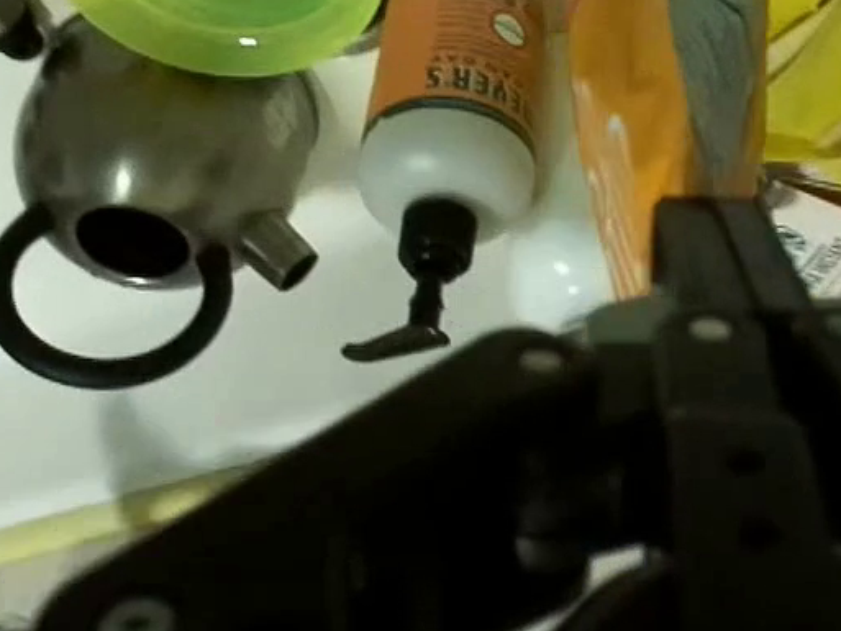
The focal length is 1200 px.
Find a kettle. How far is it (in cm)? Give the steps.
Position in the image: (159, 156)
Edge pixels: (19, 188), (316, 258)
Apparent size = sqrt((316 - 19)^2 + (258 - 188)^2) = 305 px
True size ≈ 18.9 cm
Depth = focal length * true size / apparent size = 1200 * 18.9 / 305 = 74.4 cm
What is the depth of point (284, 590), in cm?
9.0
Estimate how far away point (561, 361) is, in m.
0.120
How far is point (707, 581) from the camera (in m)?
0.083
